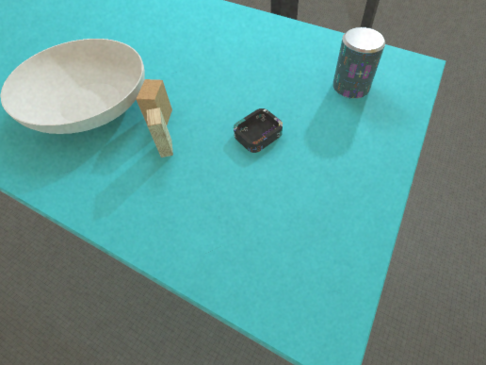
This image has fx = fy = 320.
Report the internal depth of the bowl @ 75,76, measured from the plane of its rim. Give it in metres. Roughly 0.06 meters.
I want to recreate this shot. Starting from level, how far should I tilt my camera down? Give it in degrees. Roughly 57 deg.
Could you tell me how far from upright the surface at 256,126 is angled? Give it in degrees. Roughly 89 deg.
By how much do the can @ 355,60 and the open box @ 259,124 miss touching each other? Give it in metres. Roughly 0.15 meters.
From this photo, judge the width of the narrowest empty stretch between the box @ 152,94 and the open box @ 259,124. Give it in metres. Roughly 0.12 meters.
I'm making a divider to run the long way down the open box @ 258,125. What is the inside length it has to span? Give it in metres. Roughly 0.06 meters.
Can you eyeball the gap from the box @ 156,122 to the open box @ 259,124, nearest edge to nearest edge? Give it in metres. Roughly 0.11 meters.
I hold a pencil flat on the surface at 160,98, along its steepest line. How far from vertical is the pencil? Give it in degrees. Roughly 1 deg.
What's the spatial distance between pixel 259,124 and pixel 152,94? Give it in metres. Roughly 0.19 meters.
